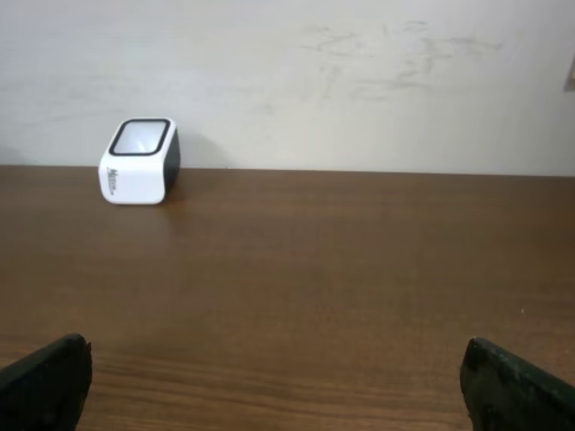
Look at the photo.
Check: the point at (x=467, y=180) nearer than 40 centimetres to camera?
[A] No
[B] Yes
A
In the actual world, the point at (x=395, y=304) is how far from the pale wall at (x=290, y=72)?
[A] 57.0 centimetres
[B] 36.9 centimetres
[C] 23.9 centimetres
B
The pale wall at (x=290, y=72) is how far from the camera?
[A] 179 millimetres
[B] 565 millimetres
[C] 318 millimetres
B
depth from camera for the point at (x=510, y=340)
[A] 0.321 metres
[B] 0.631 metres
A
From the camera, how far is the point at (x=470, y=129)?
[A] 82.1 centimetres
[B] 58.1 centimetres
B
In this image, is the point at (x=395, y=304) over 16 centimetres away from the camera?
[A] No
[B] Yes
B
